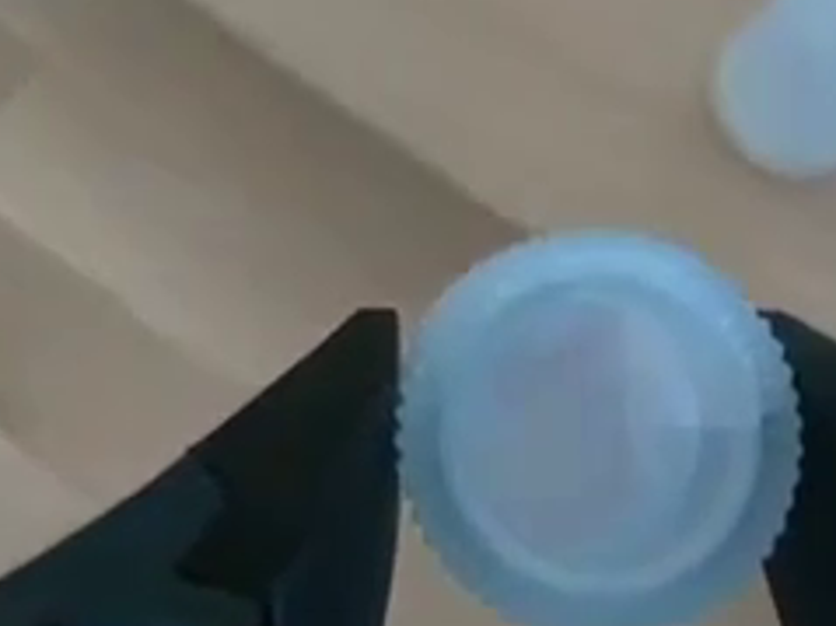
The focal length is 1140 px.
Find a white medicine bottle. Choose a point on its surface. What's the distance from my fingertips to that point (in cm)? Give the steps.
Where the fingertips would meet: at (578, 360), depth ≈ 10.9 cm
White medicine bottle: at (592, 417), depth ≈ 8.7 cm
Ahead = object depth - fingertip depth = 8.7 - 10.9 = -2.2 cm
Right of the fingertips ≈ -0.1 cm
Down from the fingertips ≈ 0.1 cm
Total distance = sqrt(ahead^2 + right^2 + down^2) = sqrt((-2.2)^2 + (-0.1)^2 + 0.1^2) = 2.2 cm
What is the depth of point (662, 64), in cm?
22.2
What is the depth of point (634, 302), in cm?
8.8
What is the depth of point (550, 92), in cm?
21.7
